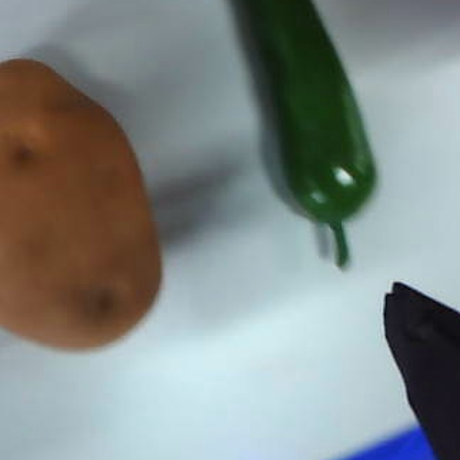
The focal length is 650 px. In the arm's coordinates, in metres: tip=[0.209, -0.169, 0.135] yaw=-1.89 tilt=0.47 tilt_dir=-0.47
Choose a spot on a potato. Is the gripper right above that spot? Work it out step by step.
Potato: at (45, 206)
Where the gripper would land: (157, 292)
Gap right in the image ≈ -0.030 m
Gap up in the image ≈ 0.024 m
Image right, in the arm's axes = (cos(yaw), sin(yaw)) = (cos(-1.89), sin(-1.89)) = (-0.314, -0.949)
Image up, in the arm's axes = (-sin(yaw), cos(yaw)) = (0.949, -0.314)
Move = gap right · image right + gap up · image up = -0.030 · (-0.314, -0.949) + 0.024 · (0.949, -0.314) = (0.032, 0.021) m
Target = tip + move = (0.209, -0.169) + (0.032, 0.021) = (0.241, -0.148) m
Length of the move = √(0.032² + 0.021²) = 0.038 m
Lined up (within 0.02 m)? 0.038 ≥ 0.02, so no
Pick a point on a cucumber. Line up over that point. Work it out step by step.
Cucumber: at (286, 62)
Where the gripper would land: (157, 292)
Gap right in the image ≈ 0.046 m
Gap up in the image ≈ 0.075 m
Image right, in the arm's axes = (cos(yaw), sin(yaw)) = (cos(-1.89), sin(-1.89)) = (-0.314, -0.949)
Image up, in the arm's axes = (-sin(yaw), cos(yaw)) = (0.949, -0.314)
Move = gap right · image right + gap up · image up = 0.046 · (-0.314, -0.949) + 0.075 · (0.949, -0.314) = (0.057, -0.067) m
Target = tip + move = (0.209, -0.169) + (0.057, -0.067) = (0.266, -0.236) m
Length of the move = √(0.057² + (-0.067)²) = 0.088 m
Lined up to begin with (within 0.02 m)? 0.088 ≥ 0.02, so no
